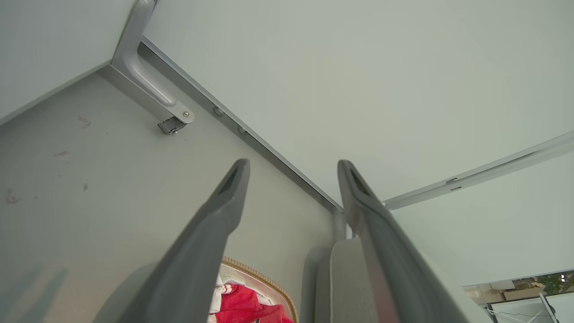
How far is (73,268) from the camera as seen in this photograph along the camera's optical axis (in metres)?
0.334

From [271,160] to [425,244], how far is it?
0.835 meters

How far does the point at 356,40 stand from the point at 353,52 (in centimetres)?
2.6

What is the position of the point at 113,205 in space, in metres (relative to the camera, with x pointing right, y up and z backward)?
(-0.337, -0.099, -0.414)

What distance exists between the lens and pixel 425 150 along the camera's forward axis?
66.0 cm

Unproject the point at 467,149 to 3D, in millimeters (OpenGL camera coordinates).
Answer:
(535, 15, -634)

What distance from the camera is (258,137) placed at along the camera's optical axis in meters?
0.715

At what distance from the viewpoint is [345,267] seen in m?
0.602

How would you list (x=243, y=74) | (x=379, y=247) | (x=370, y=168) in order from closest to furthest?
(x=379, y=247) → (x=243, y=74) → (x=370, y=168)

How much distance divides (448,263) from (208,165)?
1301mm

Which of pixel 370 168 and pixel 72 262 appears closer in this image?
pixel 72 262

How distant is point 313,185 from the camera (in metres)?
0.838

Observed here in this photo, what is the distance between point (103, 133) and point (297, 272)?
640 millimetres

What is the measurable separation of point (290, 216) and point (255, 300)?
37.1 cm

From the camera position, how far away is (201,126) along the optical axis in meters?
0.659

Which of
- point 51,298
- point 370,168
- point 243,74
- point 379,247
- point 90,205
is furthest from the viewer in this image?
point 370,168

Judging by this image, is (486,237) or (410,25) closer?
(410,25)

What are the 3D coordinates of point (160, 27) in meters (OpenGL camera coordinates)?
(-0.307, 0.308, -0.518)

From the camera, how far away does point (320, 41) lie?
491 millimetres

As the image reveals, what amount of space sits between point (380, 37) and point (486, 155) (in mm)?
507

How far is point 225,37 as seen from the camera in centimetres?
51.5

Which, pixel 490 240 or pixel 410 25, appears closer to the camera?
pixel 410 25

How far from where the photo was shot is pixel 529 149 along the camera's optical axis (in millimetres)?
606
